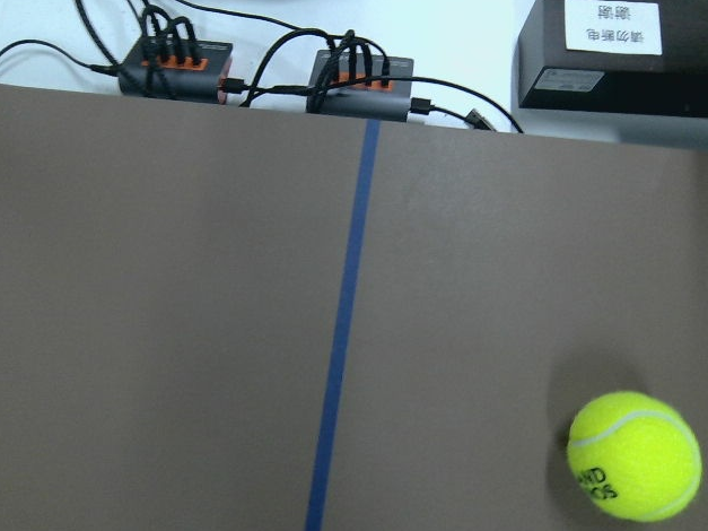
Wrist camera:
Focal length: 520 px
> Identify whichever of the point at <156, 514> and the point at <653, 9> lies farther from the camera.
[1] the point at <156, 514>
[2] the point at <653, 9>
2
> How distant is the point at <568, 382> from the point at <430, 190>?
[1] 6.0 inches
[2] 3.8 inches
1
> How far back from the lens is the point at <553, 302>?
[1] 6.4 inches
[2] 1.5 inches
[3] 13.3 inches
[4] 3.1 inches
3
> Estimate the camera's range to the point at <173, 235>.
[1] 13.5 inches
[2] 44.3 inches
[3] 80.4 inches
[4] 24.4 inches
1
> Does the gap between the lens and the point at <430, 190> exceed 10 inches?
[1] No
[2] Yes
2
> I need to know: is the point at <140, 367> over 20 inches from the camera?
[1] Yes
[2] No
2
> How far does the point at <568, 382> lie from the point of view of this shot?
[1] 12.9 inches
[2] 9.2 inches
1
